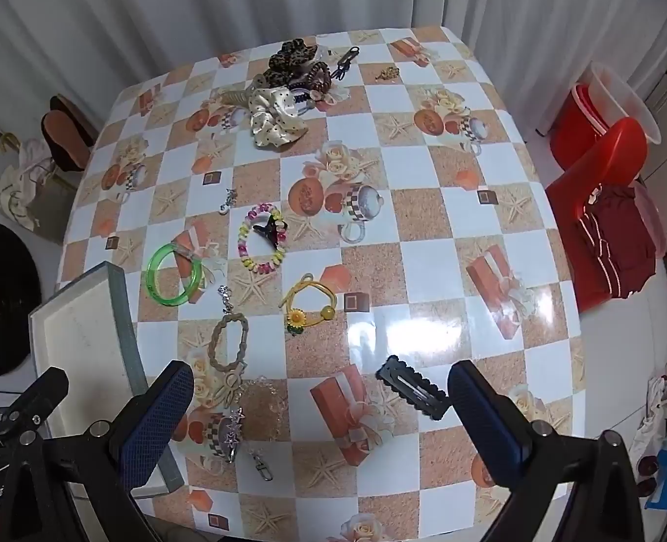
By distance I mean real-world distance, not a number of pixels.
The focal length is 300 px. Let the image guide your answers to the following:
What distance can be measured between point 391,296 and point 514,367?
0.158 m

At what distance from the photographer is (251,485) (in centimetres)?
25.1

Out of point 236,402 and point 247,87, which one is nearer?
point 236,402

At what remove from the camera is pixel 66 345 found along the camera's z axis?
30.0 cm

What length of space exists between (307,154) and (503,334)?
312 mm

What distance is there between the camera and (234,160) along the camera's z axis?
36.8 cm

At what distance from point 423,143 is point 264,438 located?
15.45 inches

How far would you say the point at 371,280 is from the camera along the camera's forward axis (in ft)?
1.012

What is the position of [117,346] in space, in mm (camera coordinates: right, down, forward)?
(-268, 93, 298)

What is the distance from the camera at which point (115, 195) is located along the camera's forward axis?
372mm

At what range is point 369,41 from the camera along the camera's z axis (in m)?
0.435

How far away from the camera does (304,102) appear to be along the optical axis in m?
0.390

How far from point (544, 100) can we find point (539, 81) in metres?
0.109

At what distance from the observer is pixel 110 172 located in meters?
0.388

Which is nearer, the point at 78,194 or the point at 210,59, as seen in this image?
the point at 78,194

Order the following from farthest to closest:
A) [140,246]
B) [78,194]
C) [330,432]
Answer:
[78,194] > [140,246] > [330,432]

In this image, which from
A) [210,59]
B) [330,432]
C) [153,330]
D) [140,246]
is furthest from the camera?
[210,59]

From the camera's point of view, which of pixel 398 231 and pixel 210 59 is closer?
pixel 398 231

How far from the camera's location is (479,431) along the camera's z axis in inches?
2.91

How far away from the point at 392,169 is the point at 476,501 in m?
0.393

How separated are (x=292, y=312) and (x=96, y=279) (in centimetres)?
27.9

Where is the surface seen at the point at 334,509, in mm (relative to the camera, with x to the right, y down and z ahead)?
(4, 243, 238)

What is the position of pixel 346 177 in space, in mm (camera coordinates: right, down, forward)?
(16, -111, 346)
